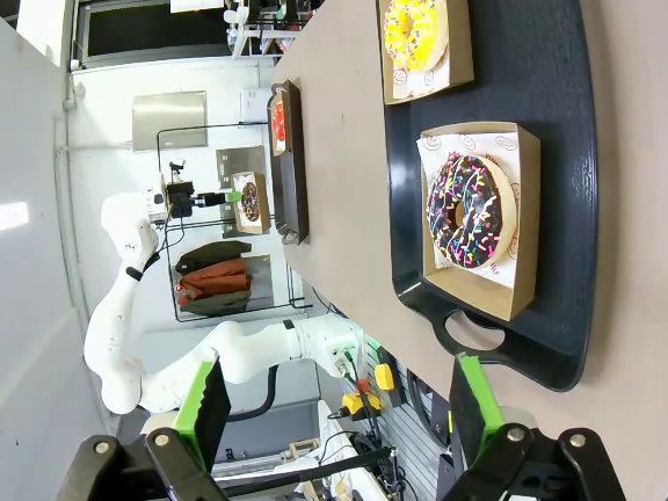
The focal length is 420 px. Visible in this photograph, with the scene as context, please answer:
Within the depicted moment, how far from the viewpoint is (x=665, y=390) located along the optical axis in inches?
7.70

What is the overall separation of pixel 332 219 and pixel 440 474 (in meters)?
0.57

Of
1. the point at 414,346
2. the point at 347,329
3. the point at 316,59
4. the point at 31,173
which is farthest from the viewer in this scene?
the point at 31,173

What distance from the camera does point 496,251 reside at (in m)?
0.31

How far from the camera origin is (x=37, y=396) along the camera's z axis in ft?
8.00

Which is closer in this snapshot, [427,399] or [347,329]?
[427,399]

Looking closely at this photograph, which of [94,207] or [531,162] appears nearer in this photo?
[531,162]

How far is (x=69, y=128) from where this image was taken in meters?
3.55

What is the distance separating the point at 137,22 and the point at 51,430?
3971 millimetres

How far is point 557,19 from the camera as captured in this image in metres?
0.24

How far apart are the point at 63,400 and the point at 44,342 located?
1.792 ft

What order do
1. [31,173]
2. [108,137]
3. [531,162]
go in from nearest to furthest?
[531,162] → [31,173] → [108,137]

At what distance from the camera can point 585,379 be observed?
264 millimetres

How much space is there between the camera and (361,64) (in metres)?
0.58

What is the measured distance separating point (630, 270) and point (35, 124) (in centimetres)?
385.3

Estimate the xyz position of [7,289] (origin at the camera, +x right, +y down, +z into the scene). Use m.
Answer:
(-2.224, 0.262, 2.250)

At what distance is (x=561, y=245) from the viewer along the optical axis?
0.28 m

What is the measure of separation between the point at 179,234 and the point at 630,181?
4255 millimetres

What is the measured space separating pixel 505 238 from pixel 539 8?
0.591 feet

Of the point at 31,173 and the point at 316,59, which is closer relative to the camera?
the point at 316,59

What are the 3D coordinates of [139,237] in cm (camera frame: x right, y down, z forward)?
(-48.0, -3.3, 96.5)

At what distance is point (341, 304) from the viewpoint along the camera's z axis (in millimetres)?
798

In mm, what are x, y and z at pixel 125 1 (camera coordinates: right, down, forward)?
(-2192, -2635, 3516)
